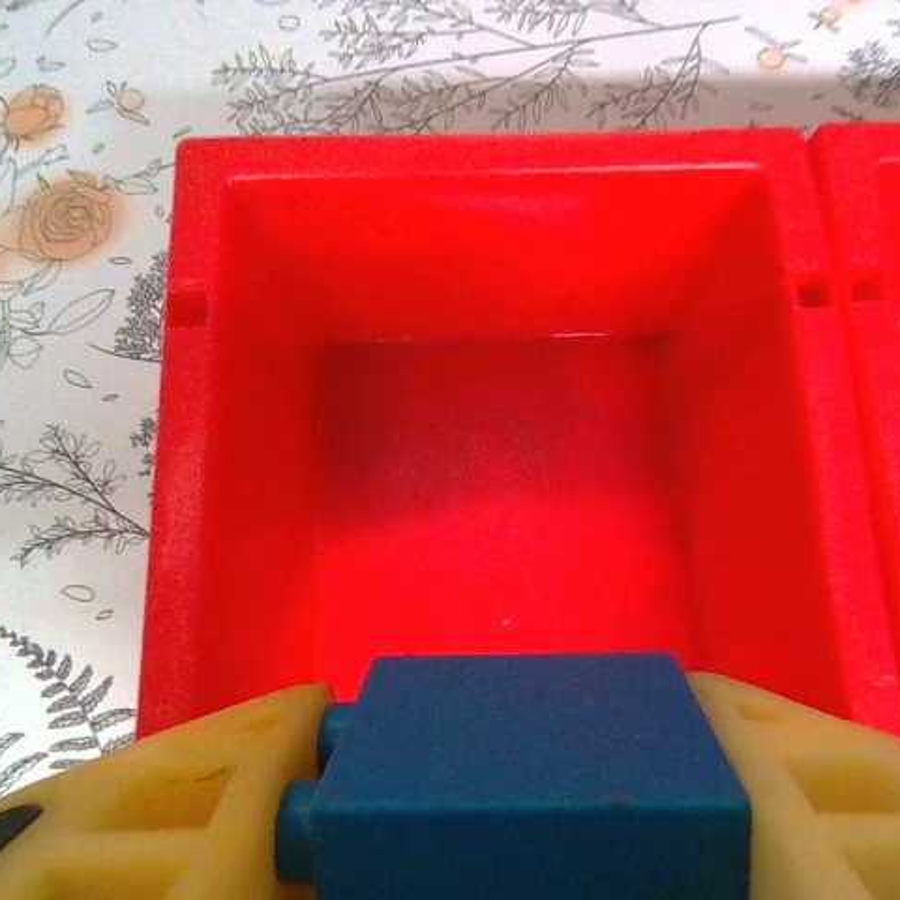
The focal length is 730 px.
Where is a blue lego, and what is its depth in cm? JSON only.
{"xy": [546, 777], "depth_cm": 6.4}
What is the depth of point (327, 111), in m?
0.23
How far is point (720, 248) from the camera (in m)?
0.16
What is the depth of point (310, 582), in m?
0.18
